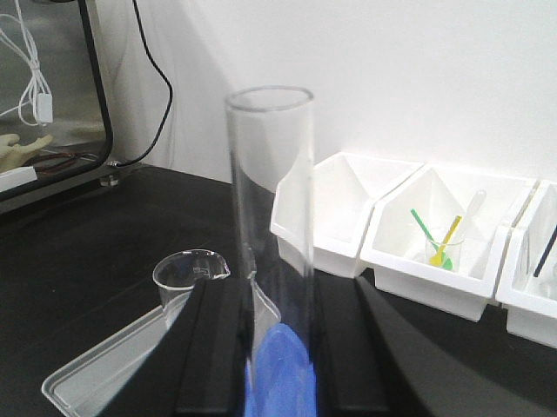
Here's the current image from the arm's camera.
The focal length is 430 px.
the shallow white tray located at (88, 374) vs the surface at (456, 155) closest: the shallow white tray located at (88, 374)
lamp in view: NO
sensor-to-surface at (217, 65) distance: 36in
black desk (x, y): (70, 226)
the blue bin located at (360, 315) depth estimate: no blue bin in view
